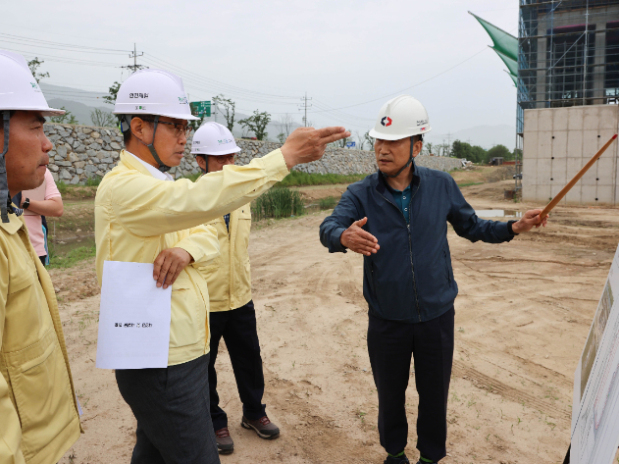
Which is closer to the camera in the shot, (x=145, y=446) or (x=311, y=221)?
(x=145, y=446)

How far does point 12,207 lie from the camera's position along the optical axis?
142 cm

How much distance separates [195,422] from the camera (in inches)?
70.1

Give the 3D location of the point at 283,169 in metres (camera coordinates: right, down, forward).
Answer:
(-0.09, -0.22, 1.65)

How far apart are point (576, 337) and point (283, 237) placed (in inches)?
260

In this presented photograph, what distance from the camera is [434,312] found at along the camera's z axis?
8.53 ft

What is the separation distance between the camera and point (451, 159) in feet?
197

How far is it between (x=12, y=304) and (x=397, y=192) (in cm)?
202

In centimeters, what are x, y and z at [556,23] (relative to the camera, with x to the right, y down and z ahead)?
(833, -705, 1643)

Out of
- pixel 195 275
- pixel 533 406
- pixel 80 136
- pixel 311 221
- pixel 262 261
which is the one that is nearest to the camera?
pixel 195 275

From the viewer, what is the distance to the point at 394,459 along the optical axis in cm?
281

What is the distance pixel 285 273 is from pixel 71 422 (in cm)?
601

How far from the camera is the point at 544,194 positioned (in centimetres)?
1576

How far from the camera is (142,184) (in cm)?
163

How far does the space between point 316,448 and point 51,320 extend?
2.14 m

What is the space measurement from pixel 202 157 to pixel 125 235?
5.92 ft

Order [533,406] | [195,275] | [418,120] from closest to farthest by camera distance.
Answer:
[195,275] < [418,120] < [533,406]

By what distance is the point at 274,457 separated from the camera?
9.86ft

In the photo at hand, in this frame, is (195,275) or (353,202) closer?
(195,275)

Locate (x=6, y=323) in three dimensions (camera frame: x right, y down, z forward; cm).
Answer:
(-82, 25, 127)

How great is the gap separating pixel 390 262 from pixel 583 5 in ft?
57.2

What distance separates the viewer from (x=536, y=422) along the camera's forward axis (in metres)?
3.37

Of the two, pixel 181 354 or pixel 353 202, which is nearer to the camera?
pixel 181 354
